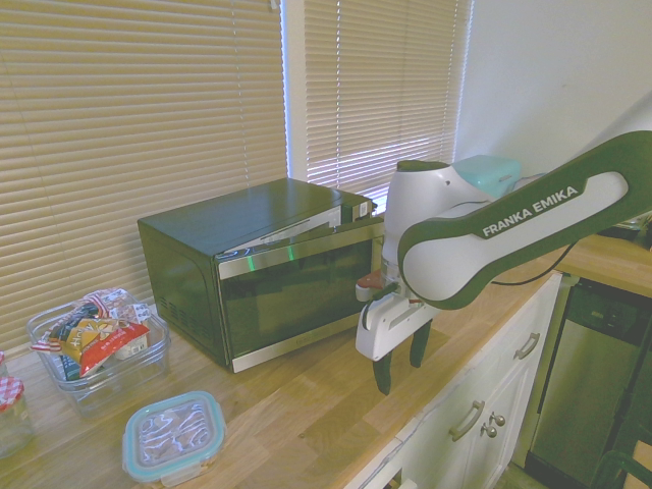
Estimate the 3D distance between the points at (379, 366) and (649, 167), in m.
0.415
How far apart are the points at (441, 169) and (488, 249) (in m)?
0.150
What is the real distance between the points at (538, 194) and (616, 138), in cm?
6.8
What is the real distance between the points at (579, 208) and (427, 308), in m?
0.314
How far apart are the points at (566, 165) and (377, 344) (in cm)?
31.0
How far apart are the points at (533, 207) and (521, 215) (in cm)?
1.2
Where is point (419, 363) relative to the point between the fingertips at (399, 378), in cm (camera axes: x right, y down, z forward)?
3.5, -2.0, 1.6
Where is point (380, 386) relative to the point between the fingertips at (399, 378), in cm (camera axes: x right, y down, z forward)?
-3.6, 0.1, -3.6
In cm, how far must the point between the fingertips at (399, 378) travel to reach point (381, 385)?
5.2
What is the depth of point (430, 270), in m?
0.411
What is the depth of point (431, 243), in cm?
40.9
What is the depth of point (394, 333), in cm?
56.5
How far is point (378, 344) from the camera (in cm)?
54.1
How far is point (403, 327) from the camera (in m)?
0.580
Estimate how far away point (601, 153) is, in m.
0.320
